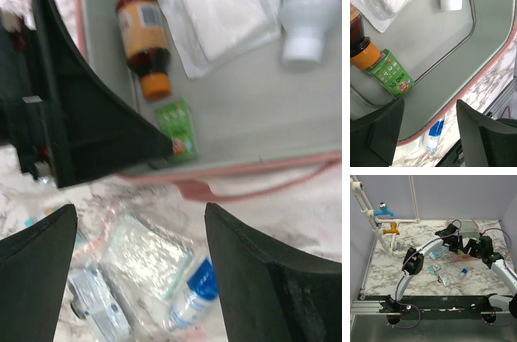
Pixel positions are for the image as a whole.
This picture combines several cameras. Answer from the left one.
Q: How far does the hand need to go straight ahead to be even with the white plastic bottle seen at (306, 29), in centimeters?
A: 14.0 centimeters.
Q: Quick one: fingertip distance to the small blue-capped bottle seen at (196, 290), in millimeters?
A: 162 millimeters.
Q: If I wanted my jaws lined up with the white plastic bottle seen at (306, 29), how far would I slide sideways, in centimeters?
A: Right: 12.7 centimeters.
